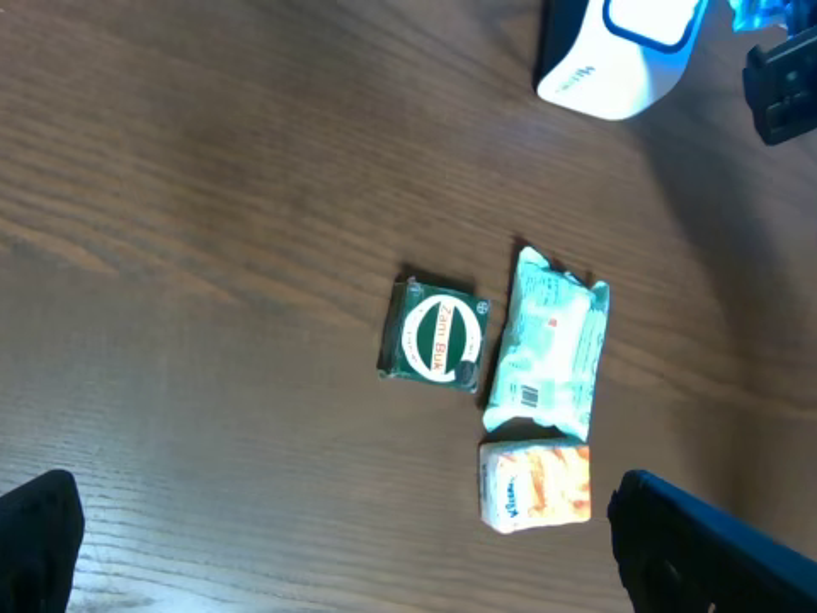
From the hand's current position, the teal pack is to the right.
